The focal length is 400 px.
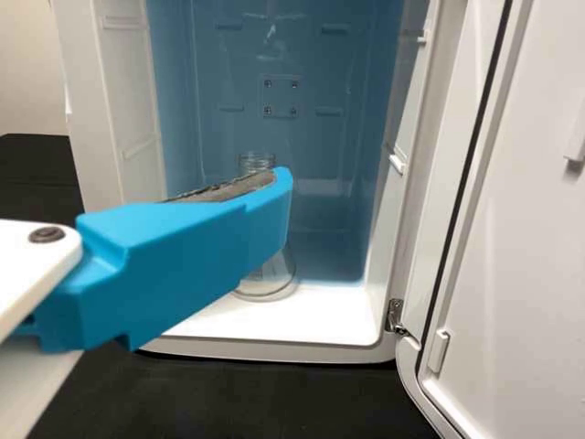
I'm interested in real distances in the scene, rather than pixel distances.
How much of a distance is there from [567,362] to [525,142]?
11.3 centimetres

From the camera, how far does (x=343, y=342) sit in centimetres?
34.9

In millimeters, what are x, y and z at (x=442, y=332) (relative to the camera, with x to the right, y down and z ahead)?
(107, 82, 287)

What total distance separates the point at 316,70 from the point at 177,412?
1.182 feet

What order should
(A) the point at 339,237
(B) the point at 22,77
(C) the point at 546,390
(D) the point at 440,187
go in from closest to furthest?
(C) the point at 546,390 → (D) the point at 440,187 → (A) the point at 339,237 → (B) the point at 22,77

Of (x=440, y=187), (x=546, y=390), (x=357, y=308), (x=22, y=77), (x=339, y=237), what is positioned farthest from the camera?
(x=22, y=77)

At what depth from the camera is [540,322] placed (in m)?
0.211

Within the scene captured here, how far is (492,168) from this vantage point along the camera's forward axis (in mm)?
235

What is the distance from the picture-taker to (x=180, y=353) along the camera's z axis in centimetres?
36.1

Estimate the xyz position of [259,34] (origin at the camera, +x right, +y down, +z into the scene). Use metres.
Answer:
(-0.037, -0.198, 0.431)

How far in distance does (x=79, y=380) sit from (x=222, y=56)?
0.347 metres

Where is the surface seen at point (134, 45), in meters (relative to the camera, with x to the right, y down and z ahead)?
(-0.126, -0.138, 0.321)

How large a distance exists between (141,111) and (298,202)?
22.9 cm

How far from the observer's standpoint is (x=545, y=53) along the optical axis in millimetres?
200

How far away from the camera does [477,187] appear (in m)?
0.244

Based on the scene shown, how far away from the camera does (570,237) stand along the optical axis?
193 millimetres

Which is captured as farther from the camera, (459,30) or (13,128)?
(13,128)

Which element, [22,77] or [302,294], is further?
[22,77]

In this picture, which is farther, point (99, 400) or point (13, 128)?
point (13, 128)

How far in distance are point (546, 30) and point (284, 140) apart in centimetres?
31.1

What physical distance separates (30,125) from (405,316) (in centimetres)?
87.2

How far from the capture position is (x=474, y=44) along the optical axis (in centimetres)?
23.7

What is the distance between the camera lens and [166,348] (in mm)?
360
